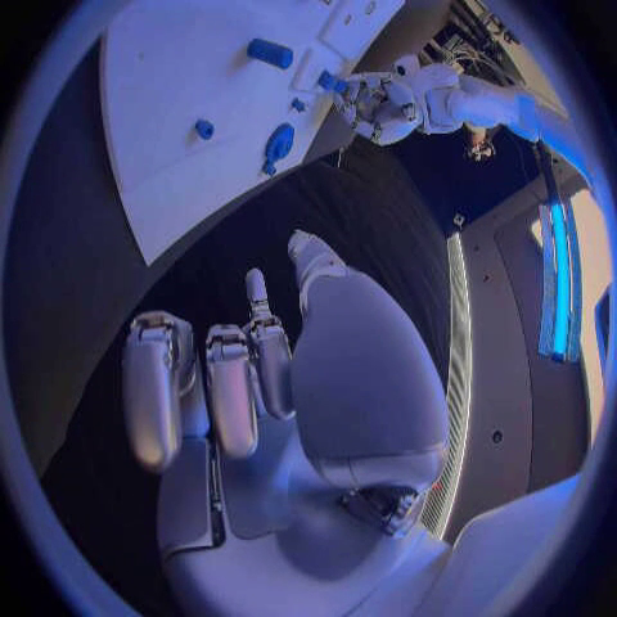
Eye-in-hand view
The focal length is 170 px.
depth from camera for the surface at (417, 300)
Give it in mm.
Roughly 1352mm.

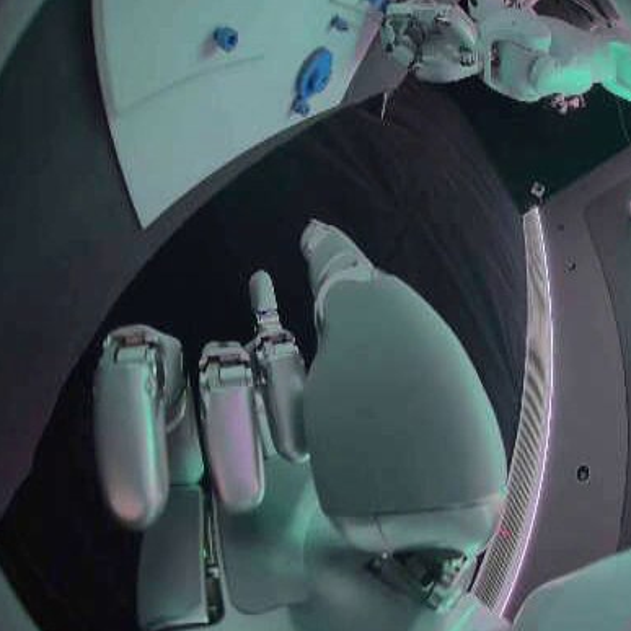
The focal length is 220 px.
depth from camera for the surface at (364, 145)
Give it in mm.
Roughly 1049mm.

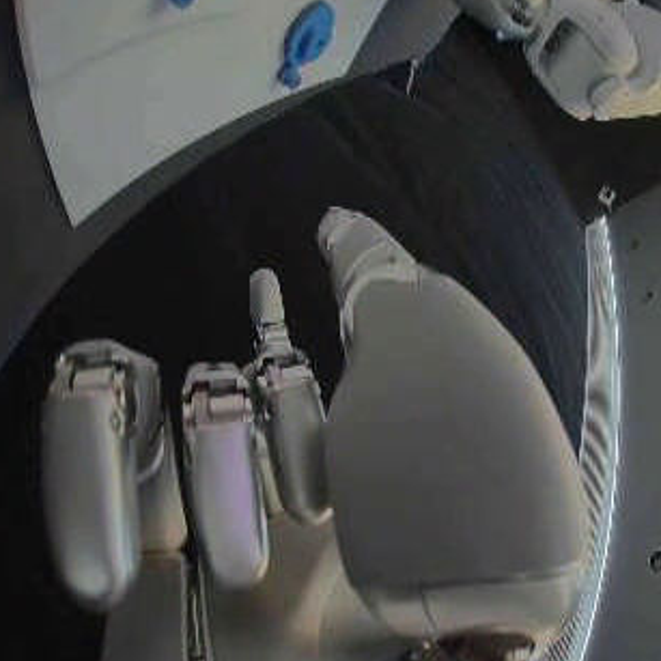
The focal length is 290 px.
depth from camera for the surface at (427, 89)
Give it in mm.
Roughly 1353mm.

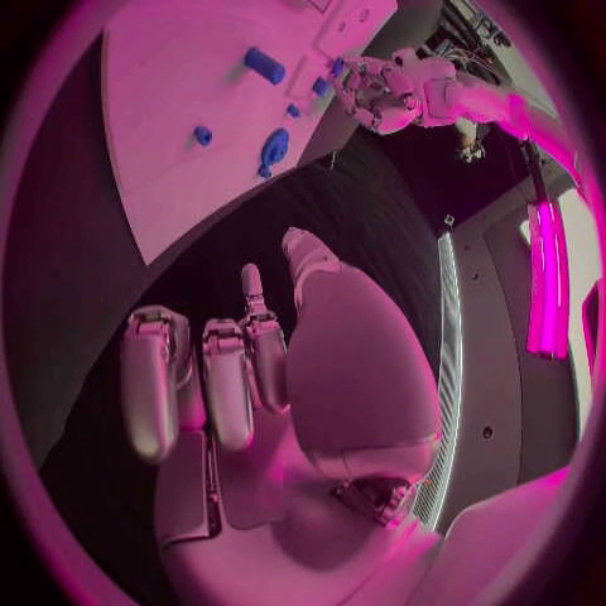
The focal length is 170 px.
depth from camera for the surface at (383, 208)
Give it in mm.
Roughly 1524mm.

